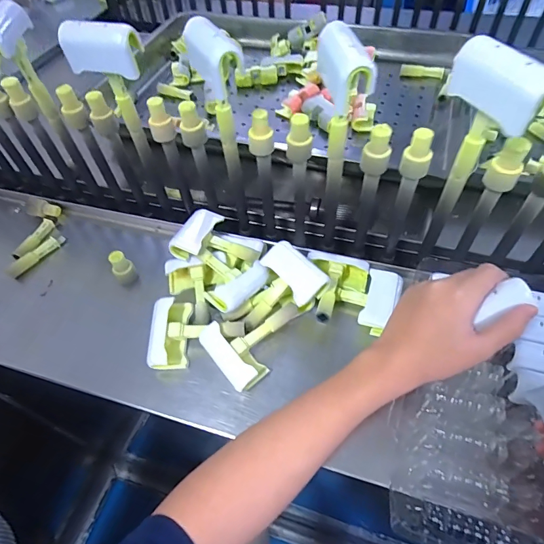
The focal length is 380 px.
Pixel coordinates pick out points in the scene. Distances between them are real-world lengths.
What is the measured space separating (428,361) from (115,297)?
0.423 meters

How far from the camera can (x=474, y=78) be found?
0.284m

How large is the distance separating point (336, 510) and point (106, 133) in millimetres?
1050

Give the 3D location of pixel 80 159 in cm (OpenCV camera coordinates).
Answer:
(-26.3, -15.5, 51.9)

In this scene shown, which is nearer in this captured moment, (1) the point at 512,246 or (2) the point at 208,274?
(1) the point at 512,246

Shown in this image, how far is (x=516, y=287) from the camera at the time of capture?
1.081 feet

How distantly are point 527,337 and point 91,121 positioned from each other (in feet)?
1.698

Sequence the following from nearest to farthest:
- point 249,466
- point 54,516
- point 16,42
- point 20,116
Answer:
point 249,466 < point 16,42 < point 20,116 < point 54,516

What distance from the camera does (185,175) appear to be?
0.475 metres

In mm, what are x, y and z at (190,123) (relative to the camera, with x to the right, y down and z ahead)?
(-84, -152, 387)

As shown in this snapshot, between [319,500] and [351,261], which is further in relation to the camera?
[319,500]

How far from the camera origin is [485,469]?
0.309 m

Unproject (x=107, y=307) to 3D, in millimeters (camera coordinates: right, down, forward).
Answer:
(-231, 50, 531)

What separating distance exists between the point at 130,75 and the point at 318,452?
0.378 meters

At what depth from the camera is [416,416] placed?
1.195 feet

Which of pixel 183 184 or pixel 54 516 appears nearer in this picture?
pixel 183 184

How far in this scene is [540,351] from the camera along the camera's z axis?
1.186 ft

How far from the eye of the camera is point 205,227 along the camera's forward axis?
18.91 inches

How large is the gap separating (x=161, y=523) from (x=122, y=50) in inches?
15.53

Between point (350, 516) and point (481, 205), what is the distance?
3.119 ft

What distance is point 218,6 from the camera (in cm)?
86.3

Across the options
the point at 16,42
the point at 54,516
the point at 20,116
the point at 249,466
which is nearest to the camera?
the point at 249,466

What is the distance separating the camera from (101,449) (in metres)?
1.063
